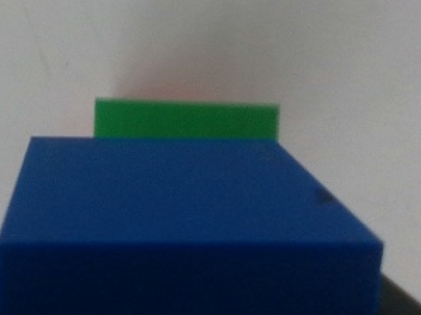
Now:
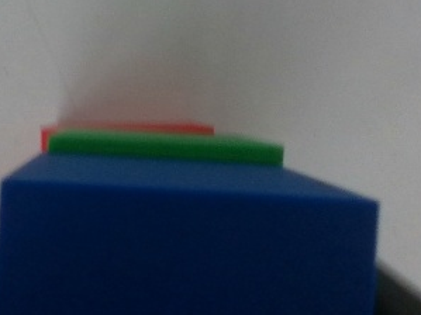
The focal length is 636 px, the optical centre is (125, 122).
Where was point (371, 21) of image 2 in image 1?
[384, 20]
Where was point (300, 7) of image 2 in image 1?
[320, 8]
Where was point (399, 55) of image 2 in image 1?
[410, 49]
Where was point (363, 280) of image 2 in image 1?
on the gripper
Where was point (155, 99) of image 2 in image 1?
[193, 88]
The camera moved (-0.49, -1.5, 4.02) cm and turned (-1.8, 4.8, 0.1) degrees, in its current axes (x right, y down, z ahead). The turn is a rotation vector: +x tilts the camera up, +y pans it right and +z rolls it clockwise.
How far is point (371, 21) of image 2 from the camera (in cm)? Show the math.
Same point in image 1: (384, 20)
Lens distortion: small
With the camera's turn undone = (384, 20) rotated by (1.8, -4.8, -0.1) degrees = (325, 2)
Shift in x = 325 - 371 = -46 px
Pixels from centre = 325 - 125 = 200 px
Depth = (focal length * move right - pixels from centre * move ahead) / shift = (636 * (-0.49) - 200 * 4.02) / (-46) = (-311.64 - 804) / (-46) = -1115.64 / (-46) = 24.3 cm
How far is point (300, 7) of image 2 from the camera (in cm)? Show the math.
Same point in image 1: (320, 8)
Lens distortion: small
With the camera's turn undone = (320, 8) rotated by (1.8, -4.8, -0.1) degrees = (264, -10)
Shift in x = 264 - 300 = -36 px
Pixels from centre = 264 - 125 = 139 px
Depth = (focal length * move right - pixels from centre * move ahead) / shift = (636 * (-0.49) - 139 * 4.02) / (-36) = (-311.64 - 558.78) / (-36) = -870.42 / (-36) = 24.2 cm
